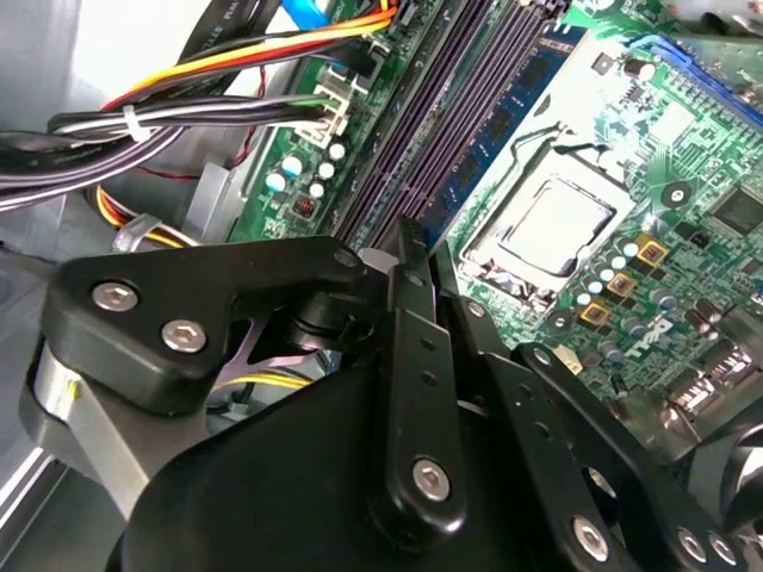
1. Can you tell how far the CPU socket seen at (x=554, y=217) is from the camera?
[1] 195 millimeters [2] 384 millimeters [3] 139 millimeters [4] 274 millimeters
[1] 195 millimeters
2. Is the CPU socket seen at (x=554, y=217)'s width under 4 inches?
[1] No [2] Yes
[2] Yes
